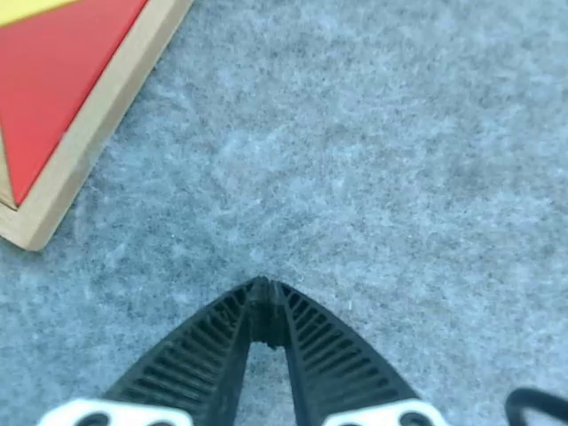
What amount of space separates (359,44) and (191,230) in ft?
0.299

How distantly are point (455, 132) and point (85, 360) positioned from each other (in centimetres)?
15.0

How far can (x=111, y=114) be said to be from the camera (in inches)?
5.70

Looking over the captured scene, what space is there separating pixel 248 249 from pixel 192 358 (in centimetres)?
5.2

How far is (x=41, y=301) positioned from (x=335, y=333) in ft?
0.355

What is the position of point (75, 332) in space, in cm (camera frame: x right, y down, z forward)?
(-7.6, 4.1, 13.9)

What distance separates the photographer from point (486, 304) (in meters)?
0.131

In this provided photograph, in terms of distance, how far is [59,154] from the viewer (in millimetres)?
141

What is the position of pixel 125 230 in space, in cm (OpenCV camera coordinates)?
(-6.0, 0.6, 14.3)

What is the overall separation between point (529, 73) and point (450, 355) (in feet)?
0.331

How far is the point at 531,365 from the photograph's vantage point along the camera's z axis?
0.416 ft

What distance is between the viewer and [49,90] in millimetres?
144

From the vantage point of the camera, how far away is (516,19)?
0.472 ft

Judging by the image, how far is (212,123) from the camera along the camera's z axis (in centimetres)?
14.7

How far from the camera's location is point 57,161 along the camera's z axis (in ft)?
0.462

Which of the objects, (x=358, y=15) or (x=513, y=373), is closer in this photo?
(x=513, y=373)

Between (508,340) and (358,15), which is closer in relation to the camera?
(508,340)

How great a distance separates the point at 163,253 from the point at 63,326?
0.140 ft

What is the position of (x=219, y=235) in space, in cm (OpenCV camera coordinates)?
(-2.6, 0.8, 14.0)

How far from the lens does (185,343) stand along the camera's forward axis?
0.314ft
